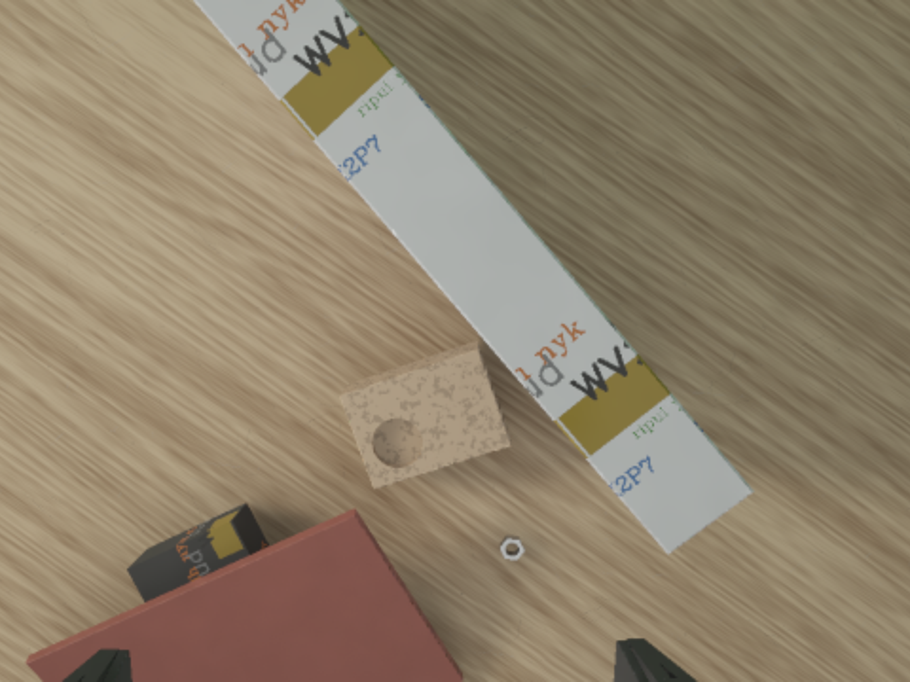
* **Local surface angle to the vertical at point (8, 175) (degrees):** 90
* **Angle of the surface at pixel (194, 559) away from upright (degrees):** 90
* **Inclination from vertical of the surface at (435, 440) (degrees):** 90
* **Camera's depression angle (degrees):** 82
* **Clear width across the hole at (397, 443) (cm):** 2.2
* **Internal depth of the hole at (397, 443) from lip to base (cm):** 0.5
